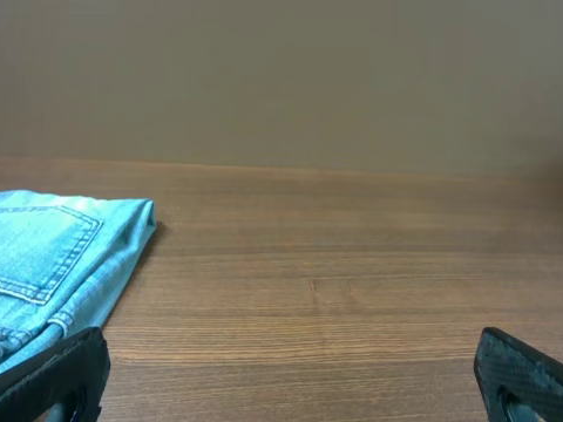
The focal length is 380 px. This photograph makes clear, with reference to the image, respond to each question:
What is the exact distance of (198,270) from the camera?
0.385m

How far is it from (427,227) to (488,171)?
26.3 cm

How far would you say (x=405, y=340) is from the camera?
0.324m

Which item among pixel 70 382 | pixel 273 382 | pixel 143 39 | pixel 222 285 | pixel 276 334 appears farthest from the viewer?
pixel 143 39

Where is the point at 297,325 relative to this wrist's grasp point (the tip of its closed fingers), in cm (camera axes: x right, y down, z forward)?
(1.1, 6.5, 23.5)

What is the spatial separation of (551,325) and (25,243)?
0.496 m

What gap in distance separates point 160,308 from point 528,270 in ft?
1.319

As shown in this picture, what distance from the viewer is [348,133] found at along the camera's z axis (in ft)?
1.982

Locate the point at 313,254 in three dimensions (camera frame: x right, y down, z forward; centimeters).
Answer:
(3.6, 4.9, 42.2)

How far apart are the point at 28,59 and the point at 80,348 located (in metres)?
0.567

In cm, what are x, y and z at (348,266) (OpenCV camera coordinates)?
(7.3, 6.0, 40.9)

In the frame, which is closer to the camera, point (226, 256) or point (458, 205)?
point (226, 256)

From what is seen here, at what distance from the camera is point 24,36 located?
500 mm

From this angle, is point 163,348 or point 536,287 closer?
point 163,348

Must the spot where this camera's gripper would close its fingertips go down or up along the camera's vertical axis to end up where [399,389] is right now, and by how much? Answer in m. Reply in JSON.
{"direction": "down", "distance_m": 0.100}

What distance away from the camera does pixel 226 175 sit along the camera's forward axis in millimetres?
583

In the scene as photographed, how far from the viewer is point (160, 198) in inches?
19.88

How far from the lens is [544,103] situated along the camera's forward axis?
1.982ft

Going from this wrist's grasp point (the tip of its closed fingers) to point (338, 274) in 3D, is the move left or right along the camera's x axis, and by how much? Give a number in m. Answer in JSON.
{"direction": "right", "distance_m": 0.057}

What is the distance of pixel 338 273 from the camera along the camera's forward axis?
1.298 feet

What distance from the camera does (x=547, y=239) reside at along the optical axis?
49.1 cm

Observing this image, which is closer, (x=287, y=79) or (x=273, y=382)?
(x=273, y=382)

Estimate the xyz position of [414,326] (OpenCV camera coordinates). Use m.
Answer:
(0.120, 0.104, 0.338)

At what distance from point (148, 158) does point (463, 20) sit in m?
0.508

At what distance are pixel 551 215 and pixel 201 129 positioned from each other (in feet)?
1.789

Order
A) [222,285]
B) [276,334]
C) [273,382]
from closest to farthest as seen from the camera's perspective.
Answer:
1. [273,382]
2. [276,334]
3. [222,285]

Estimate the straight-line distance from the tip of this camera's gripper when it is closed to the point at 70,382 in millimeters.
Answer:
49
